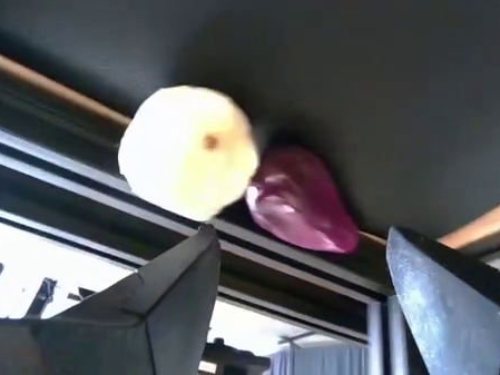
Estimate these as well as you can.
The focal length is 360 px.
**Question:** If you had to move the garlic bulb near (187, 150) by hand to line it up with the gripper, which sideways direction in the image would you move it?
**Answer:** Right

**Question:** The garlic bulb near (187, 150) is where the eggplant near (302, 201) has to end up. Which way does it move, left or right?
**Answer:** Left

